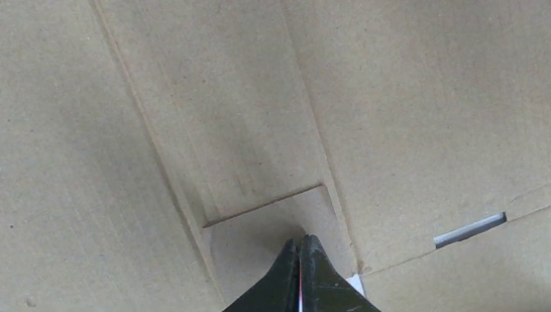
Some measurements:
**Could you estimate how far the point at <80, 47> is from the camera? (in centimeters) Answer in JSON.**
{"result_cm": 13}

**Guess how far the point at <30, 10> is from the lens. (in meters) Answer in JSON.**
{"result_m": 0.12}

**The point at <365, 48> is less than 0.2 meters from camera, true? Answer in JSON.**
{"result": true}

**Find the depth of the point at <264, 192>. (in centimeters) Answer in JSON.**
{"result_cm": 14}

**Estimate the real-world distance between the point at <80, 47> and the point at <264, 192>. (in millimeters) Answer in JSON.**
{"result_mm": 68}

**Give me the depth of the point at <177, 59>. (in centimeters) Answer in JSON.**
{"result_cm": 13}

